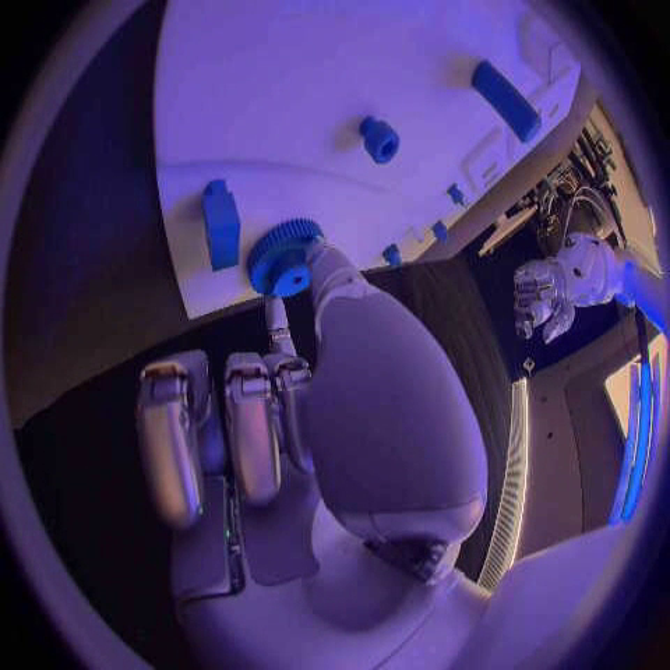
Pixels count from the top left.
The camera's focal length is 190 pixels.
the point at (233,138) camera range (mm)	41
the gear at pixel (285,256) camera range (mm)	114
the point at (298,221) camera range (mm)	108
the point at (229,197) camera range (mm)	59
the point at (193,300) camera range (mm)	111
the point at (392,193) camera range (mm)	129
